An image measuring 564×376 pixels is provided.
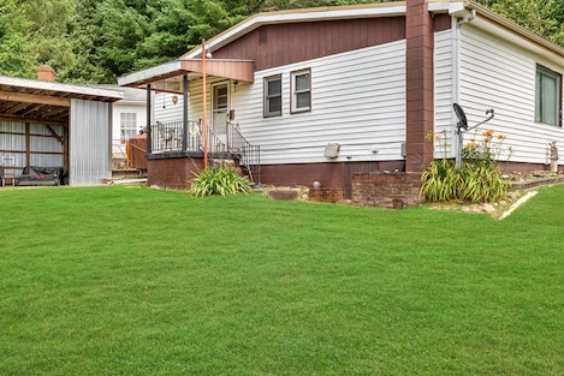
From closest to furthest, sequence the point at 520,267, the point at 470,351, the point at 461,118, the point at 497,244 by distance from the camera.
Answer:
the point at 470,351 < the point at 520,267 < the point at 497,244 < the point at 461,118

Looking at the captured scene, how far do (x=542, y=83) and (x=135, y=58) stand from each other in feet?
82.3

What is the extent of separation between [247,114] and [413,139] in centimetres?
540

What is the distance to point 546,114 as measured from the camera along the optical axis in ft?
43.9

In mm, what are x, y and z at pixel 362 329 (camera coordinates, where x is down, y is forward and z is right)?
(1033, 3839, 588)

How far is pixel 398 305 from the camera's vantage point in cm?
429

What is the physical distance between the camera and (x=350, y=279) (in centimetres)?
502

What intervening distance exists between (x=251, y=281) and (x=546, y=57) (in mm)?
11399

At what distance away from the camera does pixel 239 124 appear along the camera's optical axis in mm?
14577

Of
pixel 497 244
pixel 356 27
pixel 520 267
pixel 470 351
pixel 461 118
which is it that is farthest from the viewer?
pixel 356 27

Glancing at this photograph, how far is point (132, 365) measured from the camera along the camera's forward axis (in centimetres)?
331

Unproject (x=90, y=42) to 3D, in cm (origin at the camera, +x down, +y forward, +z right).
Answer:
(-934, 3405, -1226)

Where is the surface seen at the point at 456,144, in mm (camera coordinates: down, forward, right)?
(-838, 10158, 3378)

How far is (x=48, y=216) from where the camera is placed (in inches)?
343

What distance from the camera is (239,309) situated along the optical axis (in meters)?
4.26

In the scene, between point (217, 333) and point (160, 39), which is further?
point (160, 39)

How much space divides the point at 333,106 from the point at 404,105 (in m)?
1.96

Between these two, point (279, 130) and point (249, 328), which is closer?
point (249, 328)

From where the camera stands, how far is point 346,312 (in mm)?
4156

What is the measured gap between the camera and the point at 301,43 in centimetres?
1309

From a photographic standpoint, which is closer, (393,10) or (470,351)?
(470,351)

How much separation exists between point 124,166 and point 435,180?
13636 mm

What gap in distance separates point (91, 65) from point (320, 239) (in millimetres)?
31338
